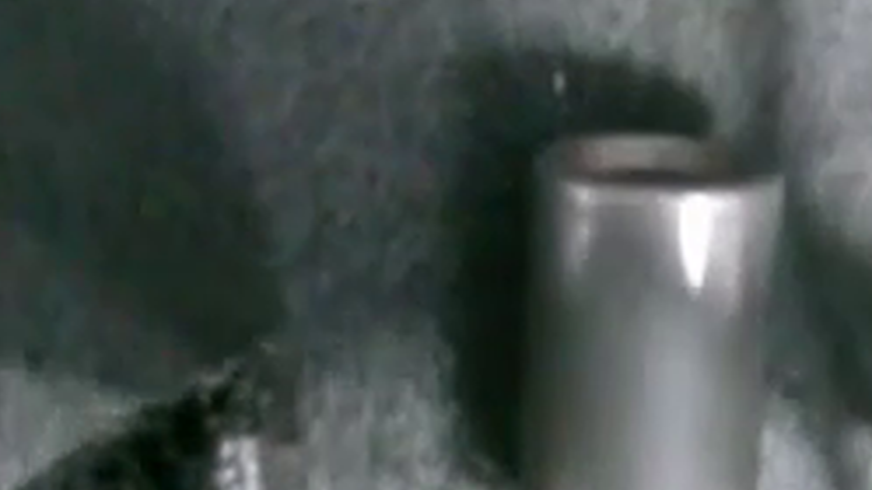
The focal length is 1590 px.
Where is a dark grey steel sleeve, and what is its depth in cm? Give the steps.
Position in the image: (656, 236)
Edge pixels: (528, 383), (765, 401)
Size in pixels = √((765 - 528)² + (401 - 383)²) = 238 px
Real size ≈ 1.9 cm
Distance = focal length × real size / size in pixels = 1590 × 1.9 / 238 = 12.7 cm
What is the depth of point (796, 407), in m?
0.136
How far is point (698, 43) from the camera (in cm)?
12.9
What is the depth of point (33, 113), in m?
0.132
